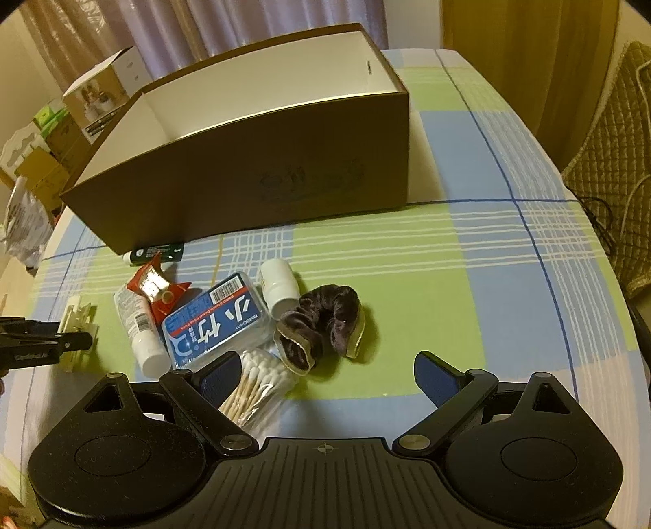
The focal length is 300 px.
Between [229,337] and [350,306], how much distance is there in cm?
8.7

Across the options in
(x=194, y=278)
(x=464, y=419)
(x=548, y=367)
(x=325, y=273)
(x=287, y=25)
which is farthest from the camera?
(x=287, y=25)

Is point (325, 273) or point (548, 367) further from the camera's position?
point (325, 273)

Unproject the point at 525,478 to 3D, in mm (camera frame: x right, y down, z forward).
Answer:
(38, 37, 39)

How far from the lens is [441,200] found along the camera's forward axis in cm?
27.1

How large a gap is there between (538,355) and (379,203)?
0.187m

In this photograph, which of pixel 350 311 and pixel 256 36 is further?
pixel 256 36

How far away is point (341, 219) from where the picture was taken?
0.279 meters

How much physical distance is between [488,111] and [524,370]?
1.153 ft

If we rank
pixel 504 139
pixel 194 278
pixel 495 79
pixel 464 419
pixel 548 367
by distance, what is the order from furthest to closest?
pixel 495 79 > pixel 504 139 > pixel 194 278 > pixel 548 367 > pixel 464 419

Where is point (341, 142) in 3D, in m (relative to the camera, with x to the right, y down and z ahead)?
(0.012, -0.101, 0.206)

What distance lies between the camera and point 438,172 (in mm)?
289

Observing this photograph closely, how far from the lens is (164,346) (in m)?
0.244

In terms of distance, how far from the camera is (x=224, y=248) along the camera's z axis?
0.943 feet

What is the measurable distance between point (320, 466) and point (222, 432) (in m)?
0.025

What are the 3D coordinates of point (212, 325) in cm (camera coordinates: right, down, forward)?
(-8.2, 3.2, 21.0)

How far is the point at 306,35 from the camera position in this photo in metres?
0.303

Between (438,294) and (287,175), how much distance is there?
151 millimetres

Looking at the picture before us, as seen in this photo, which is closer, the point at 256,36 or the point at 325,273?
the point at 325,273

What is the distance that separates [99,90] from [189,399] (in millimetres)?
589

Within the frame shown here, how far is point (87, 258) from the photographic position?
0.333 meters

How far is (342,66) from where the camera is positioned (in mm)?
346

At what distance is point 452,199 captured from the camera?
269 mm
